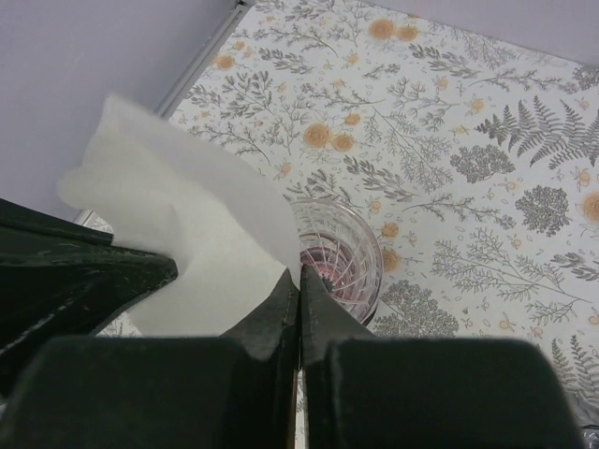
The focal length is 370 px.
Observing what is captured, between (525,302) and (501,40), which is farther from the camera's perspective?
(501,40)

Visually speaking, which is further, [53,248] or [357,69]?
[357,69]

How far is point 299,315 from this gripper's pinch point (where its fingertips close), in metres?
0.050

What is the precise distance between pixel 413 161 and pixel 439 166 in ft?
0.111

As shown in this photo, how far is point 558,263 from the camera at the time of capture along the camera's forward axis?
40.7 cm

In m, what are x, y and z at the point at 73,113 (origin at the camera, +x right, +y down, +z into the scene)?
(-0.352, -0.176, 0.556)

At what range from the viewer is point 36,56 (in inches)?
19.00

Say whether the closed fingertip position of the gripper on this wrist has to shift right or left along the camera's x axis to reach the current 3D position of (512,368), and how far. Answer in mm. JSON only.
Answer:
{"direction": "right", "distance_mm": 20}

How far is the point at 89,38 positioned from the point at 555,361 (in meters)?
0.722

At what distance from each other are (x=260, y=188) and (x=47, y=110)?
1.750ft

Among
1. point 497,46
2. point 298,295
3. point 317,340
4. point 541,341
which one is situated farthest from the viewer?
point 497,46

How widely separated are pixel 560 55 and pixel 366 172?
0.983ft

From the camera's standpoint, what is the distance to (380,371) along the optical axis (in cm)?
3.1

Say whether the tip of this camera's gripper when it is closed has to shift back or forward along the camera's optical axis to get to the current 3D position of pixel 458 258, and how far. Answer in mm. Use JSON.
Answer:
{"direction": "forward", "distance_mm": 284}

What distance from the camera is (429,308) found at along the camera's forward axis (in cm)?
42.4

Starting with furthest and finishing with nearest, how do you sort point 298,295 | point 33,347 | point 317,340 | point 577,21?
point 577,21 > point 33,347 > point 298,295 > point 317,340

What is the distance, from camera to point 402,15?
558 millimetres

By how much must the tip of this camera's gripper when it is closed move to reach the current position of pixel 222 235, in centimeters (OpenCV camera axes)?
(-3.5, -1.6, 1.6)

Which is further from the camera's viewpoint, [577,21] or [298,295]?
[577,21]

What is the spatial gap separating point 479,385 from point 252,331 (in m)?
0.058

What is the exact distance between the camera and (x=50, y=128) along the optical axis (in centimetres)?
54.0

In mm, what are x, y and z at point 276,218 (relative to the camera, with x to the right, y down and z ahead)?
(-11, -4, 153)

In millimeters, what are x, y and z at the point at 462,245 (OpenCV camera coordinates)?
(191, 20, 436)

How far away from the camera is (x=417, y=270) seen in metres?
0.440

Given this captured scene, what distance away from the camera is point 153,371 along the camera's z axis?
0.032 meters

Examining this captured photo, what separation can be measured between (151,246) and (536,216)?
1.418 ft

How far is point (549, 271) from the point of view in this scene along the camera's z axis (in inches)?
16.03
